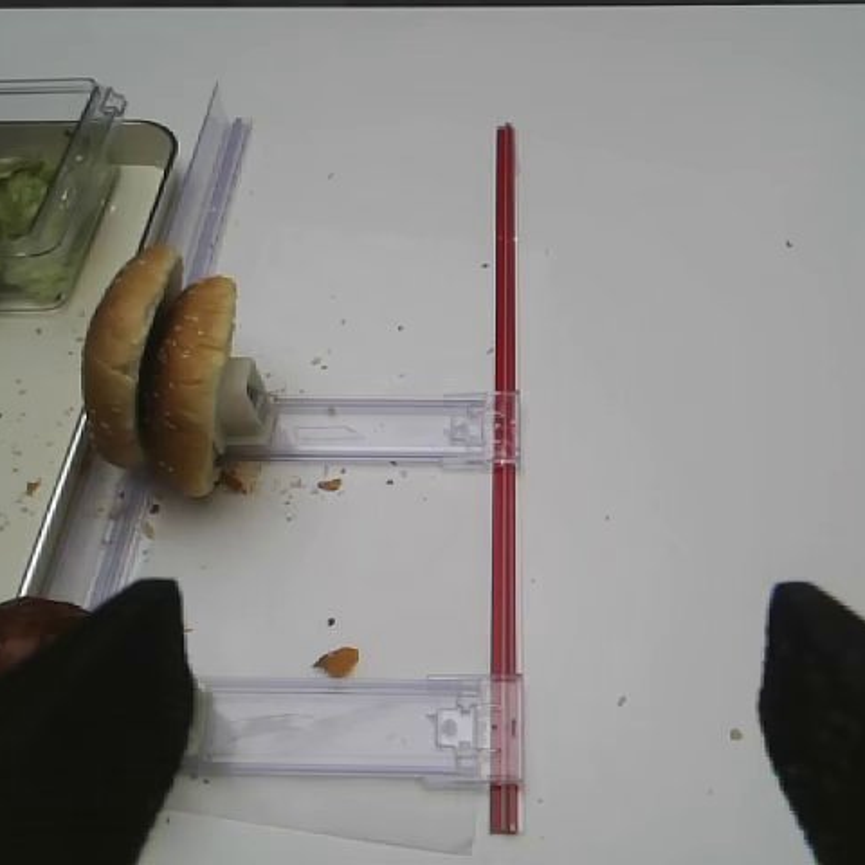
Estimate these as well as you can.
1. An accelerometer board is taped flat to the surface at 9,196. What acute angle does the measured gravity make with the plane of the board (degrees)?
66
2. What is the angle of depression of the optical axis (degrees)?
55
